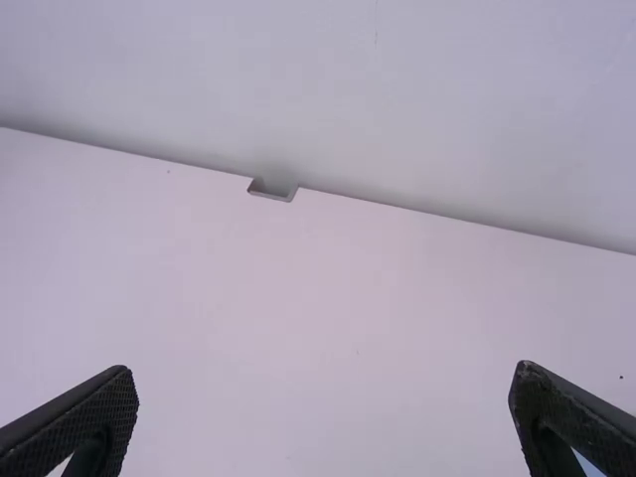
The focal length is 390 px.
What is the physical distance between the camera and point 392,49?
380mm

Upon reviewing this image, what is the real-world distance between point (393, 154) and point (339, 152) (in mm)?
68

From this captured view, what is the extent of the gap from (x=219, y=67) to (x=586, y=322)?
0.493 meters

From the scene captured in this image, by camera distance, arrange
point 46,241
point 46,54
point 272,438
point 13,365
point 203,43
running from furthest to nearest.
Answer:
point 46,54, point 46,241, point 203,43, point 13,365, point 272,438

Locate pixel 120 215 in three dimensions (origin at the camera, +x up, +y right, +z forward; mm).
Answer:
(36, -257, 501)

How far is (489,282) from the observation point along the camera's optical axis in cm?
43.4

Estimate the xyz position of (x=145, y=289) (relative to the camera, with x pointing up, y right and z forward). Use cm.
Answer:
(-5.1, -19.2, 43.0)

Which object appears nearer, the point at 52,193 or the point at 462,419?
the point at 462,419

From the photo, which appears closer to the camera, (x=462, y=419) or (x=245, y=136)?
(x=462, y=419)

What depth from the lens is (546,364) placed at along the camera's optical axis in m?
0.374

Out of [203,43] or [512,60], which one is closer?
[512,60]

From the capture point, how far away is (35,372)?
0.372 m

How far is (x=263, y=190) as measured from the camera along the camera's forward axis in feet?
1.895

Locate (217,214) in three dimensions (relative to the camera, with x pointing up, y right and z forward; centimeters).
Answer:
(3.7, -13.2, 50.2)

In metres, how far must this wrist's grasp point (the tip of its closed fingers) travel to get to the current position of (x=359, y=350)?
0.302

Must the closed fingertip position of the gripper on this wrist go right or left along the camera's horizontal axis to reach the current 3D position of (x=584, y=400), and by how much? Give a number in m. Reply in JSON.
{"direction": "right", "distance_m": 0.048}

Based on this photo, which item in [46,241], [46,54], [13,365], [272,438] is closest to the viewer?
[272,438]

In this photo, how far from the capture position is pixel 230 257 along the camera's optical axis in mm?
458

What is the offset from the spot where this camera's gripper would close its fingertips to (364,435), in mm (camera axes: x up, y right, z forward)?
(-132, 38, 241)

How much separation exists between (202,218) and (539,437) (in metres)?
0.465

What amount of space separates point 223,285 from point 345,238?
0.504 ft

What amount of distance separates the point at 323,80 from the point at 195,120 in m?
0.201

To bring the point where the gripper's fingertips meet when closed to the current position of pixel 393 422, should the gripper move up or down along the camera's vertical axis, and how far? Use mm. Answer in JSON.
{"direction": "down", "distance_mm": 124}

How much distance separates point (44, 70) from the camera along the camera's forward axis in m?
0.540

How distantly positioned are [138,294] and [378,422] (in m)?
0.283

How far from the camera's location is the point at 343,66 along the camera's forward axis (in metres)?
0.408

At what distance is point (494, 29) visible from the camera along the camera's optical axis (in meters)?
0.340
